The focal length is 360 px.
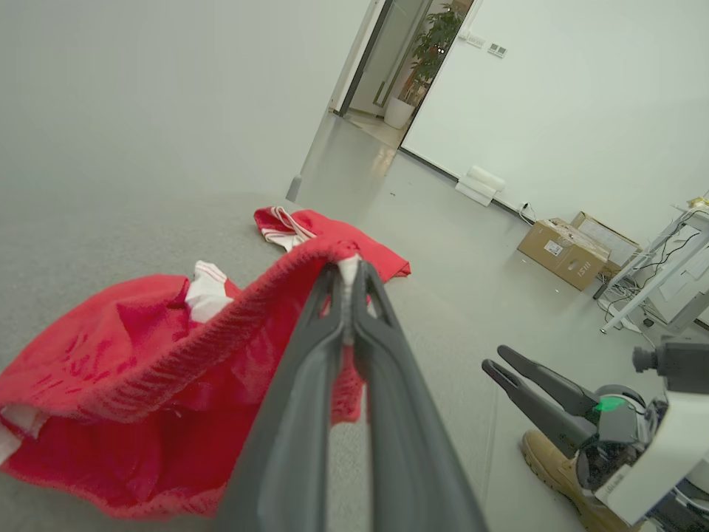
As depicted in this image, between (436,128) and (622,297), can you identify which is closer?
(622,297)

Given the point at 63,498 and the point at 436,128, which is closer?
the point at 63,498

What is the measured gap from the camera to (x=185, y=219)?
0.435 m

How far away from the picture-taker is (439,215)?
2.475 m

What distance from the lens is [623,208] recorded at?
10.035ft

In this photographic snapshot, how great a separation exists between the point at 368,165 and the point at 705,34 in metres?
2.671

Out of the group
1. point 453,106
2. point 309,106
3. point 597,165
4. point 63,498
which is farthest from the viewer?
point 453,106

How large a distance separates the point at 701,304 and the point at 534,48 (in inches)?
90.64

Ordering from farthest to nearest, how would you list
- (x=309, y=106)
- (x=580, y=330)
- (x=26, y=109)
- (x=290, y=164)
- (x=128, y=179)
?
(x=580, y=330), (x=290, y=164), (x=309, y=106), (x=128, y=179), (x=26, y=109)

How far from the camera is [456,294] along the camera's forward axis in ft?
5.327

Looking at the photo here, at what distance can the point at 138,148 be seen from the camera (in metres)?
0.662

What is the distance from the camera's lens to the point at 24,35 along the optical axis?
0.420m

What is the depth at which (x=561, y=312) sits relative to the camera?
194.9 cm

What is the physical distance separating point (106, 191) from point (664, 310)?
3.208m

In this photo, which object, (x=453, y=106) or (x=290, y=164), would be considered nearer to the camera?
(x=290, y=164)

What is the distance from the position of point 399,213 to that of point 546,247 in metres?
1.045

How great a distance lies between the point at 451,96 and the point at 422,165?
676 mm

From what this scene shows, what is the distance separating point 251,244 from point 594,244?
2756mm

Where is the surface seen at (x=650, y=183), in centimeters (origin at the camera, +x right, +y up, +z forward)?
(240.9, 67.2, 293.6)

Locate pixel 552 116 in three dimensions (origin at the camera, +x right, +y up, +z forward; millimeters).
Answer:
(1697, 1283, 3071)

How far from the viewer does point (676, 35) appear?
2.614m

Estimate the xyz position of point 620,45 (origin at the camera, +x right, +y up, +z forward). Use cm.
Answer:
(209.1, 173.5, 276.2)

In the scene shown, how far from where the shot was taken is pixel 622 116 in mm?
2887
